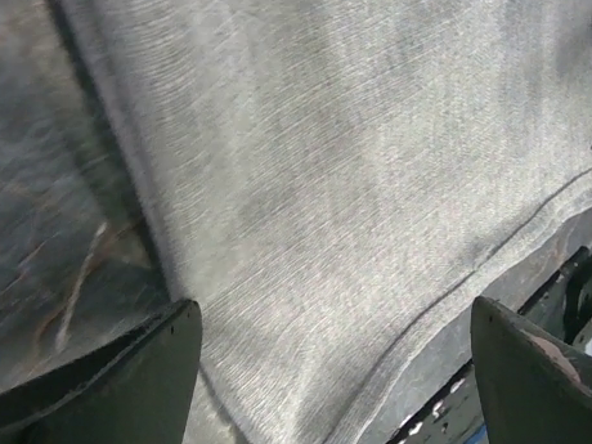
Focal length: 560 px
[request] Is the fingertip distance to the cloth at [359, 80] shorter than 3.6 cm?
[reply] No.
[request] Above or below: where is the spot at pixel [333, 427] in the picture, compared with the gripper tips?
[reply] Below.
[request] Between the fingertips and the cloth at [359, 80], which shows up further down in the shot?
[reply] The fingertips.
